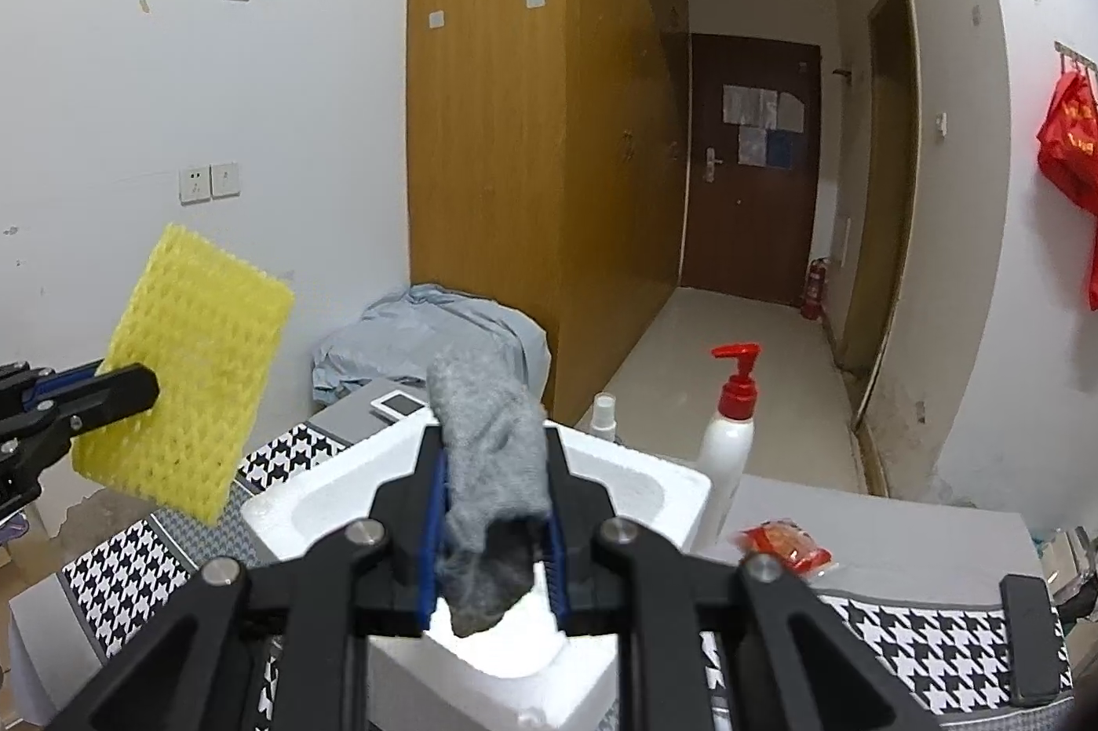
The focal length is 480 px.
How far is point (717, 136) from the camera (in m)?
3.179
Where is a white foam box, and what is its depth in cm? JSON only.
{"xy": [495, 707], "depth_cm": 11.6}
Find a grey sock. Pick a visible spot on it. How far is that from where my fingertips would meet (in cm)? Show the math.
Where the fingertips would meet: pixel (493, 448), depth ≈ 12.9 cm
Grey sock: pixel (490, 417), depth ≈ 11.1 cm
Ahead = object depth − fingertip depth = 11.1 − 12.9 = -1.8 cm
Right of the fingertips ≈ -0.1 cm
Down from the fingertips ≈ -1.3 cm
Total distance = √(ahead² + right² + down²) = √((-1.8)² + (-0.1)² + (-1.3)²) = 2.2 cm
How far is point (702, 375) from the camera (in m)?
2.273
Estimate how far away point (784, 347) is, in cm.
256.3
